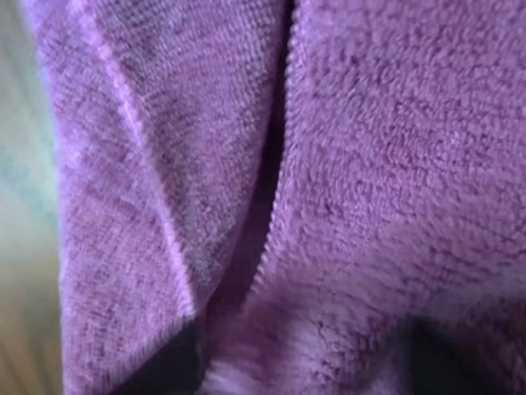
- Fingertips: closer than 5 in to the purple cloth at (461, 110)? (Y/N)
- Y.
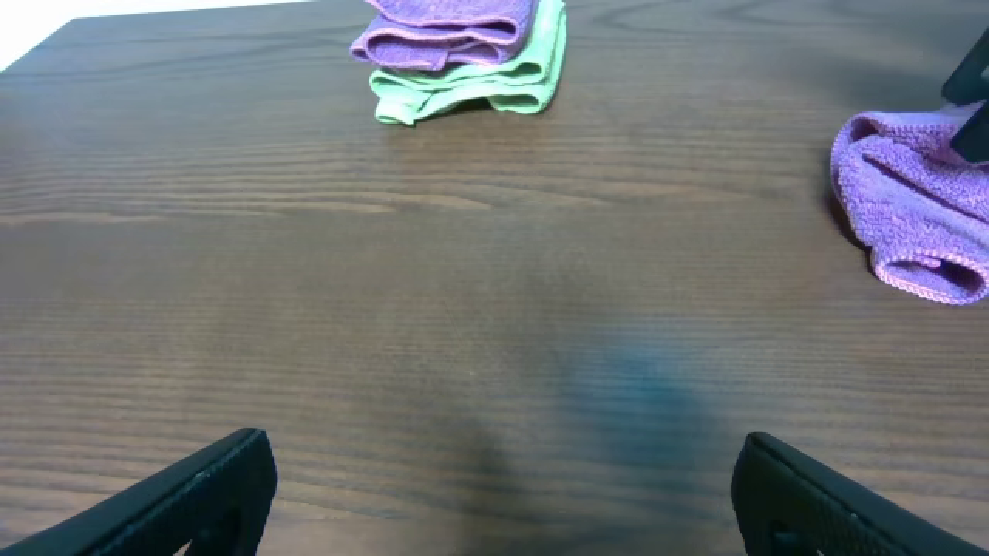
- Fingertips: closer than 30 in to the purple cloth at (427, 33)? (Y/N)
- Y.
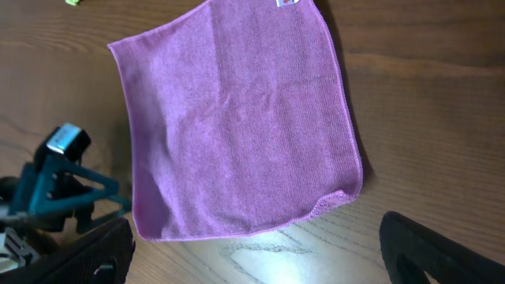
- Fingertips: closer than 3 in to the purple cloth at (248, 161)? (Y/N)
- N.
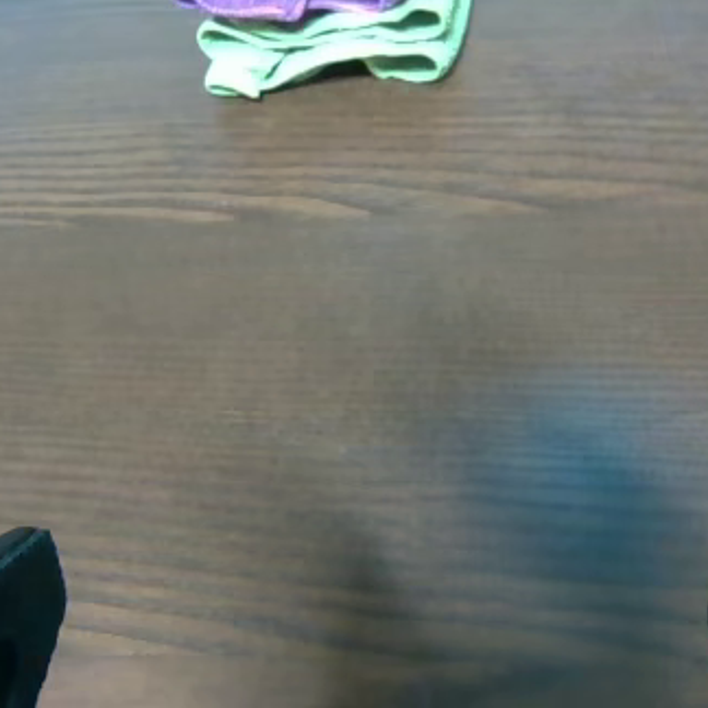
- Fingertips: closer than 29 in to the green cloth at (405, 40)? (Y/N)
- Y.
